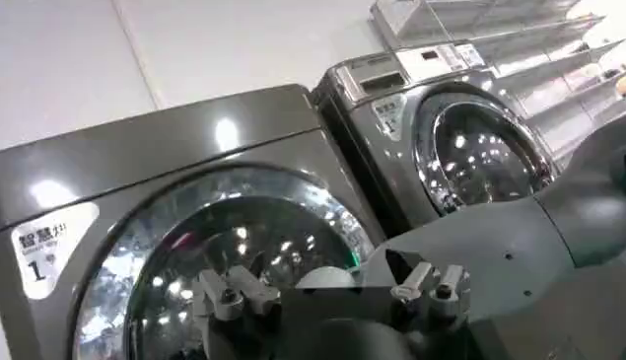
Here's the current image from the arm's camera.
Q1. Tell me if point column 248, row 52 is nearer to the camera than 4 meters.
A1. Yes

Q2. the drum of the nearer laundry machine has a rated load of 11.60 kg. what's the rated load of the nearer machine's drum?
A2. 11.60 kg

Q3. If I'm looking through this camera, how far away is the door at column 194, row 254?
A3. 0.581 meters.

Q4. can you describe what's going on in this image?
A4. a tilted view past a dark gripper and a grey robot arm shows two front-loading laundry machines against a pale wall, with light-coloured shelves at the upper right.

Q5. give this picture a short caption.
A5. a robot gripper in front of two dark grey laundry machines with shiny round doors.

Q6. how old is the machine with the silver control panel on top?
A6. there's no way to tell its age from this photo.

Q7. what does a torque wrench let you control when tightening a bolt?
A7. how much turning force is applied

